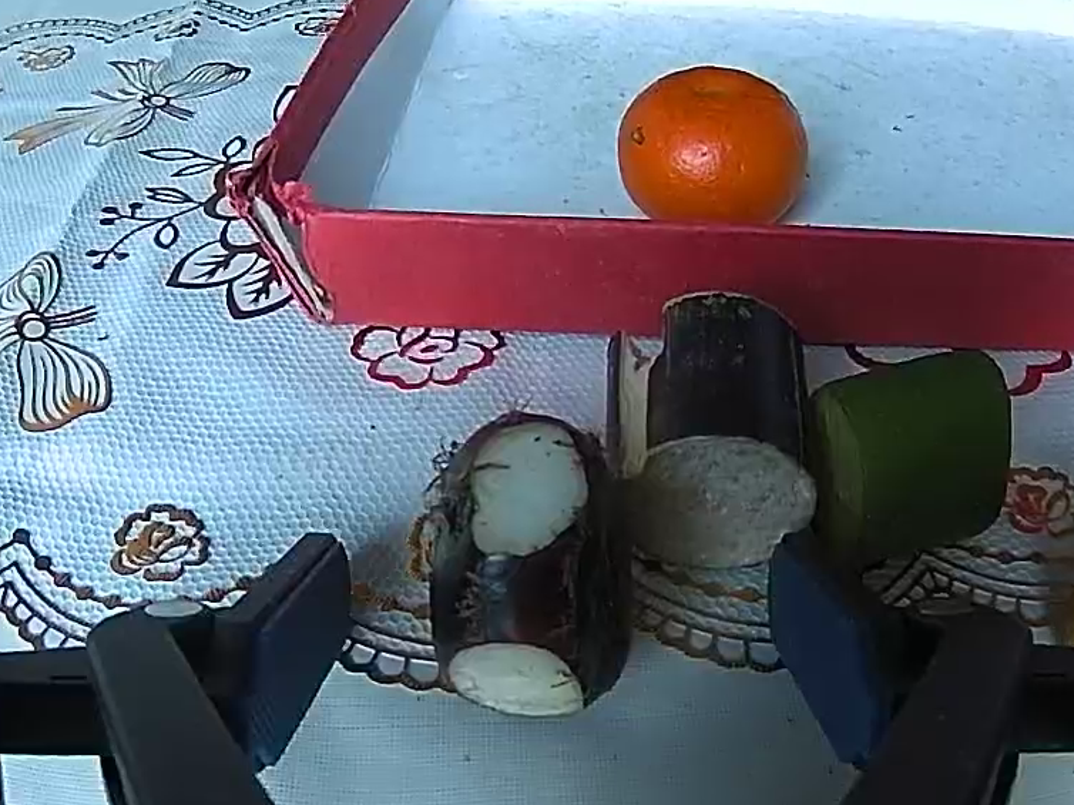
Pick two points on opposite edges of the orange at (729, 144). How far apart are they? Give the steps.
Actual size ≈ 4.2 cm
Endpoints: (617, 140), (806, 147)
Size in the image = √((806 - 617)² + (147 - 140)²) = 189 px
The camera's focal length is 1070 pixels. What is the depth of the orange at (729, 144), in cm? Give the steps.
Depth = focal length · actual size / size in the image = 1070 · 4.2 / 189 = 23.8 cm
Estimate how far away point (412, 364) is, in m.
0.21
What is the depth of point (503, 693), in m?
0.13
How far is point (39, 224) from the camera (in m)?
0.25
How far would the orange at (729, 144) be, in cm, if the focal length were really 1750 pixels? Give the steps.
Depth = focal length · actual size / size in the image = 1750 · 4.2 / 189 = 38.9 cm
